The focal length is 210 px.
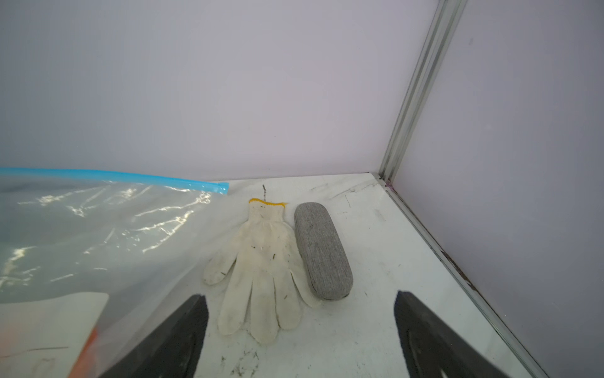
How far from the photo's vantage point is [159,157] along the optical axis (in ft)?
1.417

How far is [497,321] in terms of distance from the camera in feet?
0.989

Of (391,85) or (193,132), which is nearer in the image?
(193,132)

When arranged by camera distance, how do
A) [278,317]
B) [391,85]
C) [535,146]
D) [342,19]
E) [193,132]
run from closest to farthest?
[278,317] → [535,146] → [342,19] → [193,132] → [391,85]

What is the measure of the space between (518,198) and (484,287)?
14.8cm

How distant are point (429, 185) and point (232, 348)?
1.461 feet

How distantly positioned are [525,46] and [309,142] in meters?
0.360

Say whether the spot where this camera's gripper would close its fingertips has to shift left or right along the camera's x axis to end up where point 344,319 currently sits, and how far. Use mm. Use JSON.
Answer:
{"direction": "right", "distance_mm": 60}

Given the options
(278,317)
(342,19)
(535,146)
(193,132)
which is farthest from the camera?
(193,132)

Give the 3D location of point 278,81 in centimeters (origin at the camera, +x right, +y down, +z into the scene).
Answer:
(-3.7, -17.9, 40.0)

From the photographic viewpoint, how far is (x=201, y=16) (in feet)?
1.063

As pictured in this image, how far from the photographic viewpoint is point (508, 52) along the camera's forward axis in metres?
0.308

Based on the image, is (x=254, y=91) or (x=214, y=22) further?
(x=254, y=91)

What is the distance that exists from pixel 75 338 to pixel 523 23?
1.843 ft

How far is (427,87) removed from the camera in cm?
43.9

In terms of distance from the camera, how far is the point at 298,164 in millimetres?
514

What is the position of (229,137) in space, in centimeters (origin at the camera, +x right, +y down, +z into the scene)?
(-14.2, -8.7, 44.0)

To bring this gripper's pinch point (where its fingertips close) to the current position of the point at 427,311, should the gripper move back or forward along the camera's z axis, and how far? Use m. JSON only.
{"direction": "back", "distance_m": 0.017}

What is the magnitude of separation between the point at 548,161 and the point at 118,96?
64.5 cm

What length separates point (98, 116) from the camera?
369 mm

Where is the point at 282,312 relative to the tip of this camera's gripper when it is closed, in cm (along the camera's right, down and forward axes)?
(-1.8, 10.2, 17.2)

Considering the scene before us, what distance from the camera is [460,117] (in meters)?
0.381

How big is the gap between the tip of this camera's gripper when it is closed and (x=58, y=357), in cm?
15.1

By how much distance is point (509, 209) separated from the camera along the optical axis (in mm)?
314

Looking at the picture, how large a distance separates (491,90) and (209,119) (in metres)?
0.483

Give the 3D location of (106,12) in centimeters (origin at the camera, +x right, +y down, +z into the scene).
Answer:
(-27.2, -22.6, 30.0)

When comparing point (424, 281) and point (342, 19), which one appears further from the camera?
point (342, 19)
